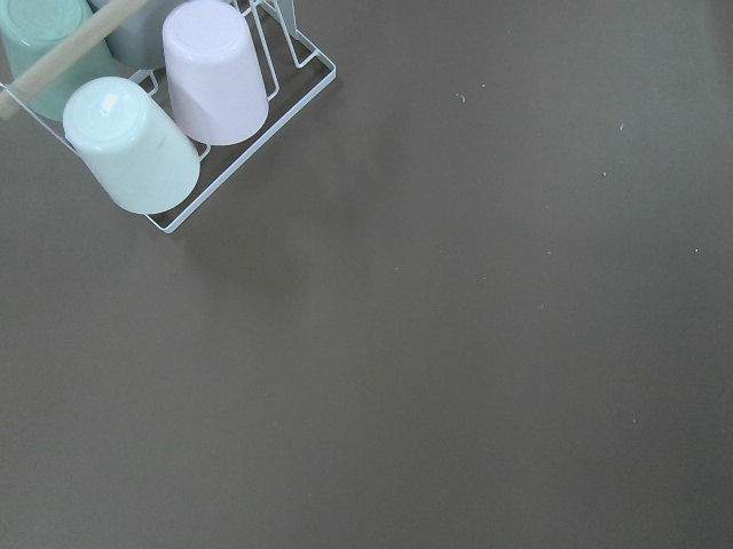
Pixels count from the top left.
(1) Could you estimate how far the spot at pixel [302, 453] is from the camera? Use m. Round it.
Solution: Its depth is about 0.47m.
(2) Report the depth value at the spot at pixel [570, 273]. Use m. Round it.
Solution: The camera is 0.51m from the spot at pixel [570, 273].
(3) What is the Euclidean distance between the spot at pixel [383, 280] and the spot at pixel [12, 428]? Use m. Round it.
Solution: About 0.35m.
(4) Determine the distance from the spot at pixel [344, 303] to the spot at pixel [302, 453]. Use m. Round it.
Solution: ~0.14m
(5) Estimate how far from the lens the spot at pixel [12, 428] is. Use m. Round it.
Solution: Its depth is about 0.46m.
